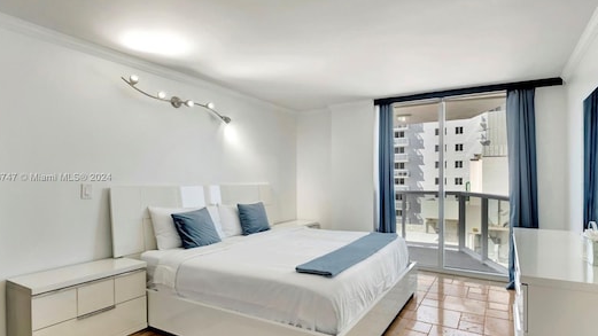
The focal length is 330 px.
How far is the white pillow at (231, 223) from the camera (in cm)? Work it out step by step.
Edges: (226, 204), (233, 236)
Actual size ≈ 38.6 cm
Size in the image = √((233 - 226)² + (236 - 204)²) = 33 px
Depth = focal length · actual size / size in the image = 330 · 38.6 / 33 = 386.0 cm
